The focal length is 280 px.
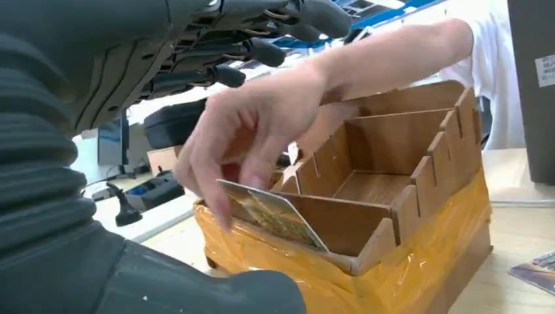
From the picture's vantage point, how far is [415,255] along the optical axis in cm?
13.7

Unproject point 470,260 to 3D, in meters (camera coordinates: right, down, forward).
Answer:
(0.115, 0.062, 0.169)

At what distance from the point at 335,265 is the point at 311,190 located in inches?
3.78

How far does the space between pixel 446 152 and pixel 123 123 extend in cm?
124.8

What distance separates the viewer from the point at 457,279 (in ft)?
0.523

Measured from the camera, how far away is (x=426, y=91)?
0.199 meters

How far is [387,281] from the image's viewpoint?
12.3cm

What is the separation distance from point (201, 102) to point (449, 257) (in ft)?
2.287

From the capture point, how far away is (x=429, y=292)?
14.1 cm

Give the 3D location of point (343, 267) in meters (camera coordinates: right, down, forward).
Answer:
(0.026, 0.046, 0.119)

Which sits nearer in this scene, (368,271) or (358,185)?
(368,271)

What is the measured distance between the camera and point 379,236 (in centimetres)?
12.1

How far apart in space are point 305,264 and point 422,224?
0.063 meters

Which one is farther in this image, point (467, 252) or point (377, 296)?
point (467, 252)

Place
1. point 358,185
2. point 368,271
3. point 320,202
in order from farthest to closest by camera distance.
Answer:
1. point 358,185
2. point 320,202
3. point 368,271

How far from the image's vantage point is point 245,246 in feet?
0.627

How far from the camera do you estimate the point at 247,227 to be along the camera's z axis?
0.589 ft

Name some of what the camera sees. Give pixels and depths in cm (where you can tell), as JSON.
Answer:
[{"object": "cardboard box", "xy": [419, 261], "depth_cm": 13.9}, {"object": "patterned card", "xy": [274, 214]}]
